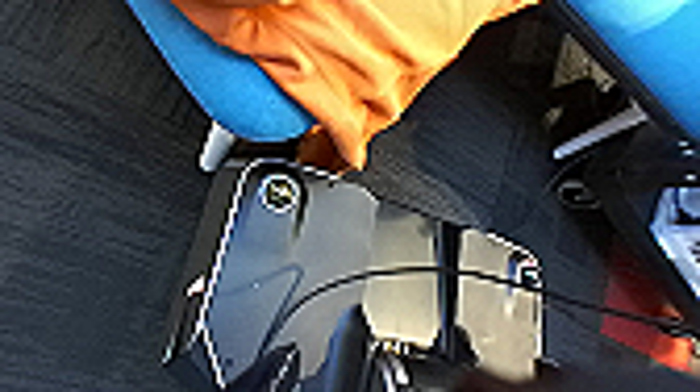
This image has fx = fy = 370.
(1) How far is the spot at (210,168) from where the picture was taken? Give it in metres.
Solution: I'd say 0.706 m.
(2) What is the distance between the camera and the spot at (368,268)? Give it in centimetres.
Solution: The spot at (368,268) sits about 58.9 cm away.
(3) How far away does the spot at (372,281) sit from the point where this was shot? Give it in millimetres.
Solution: Somewhere near 619 mm.
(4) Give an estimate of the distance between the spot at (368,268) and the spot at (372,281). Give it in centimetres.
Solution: It comes to 4.1 cm.
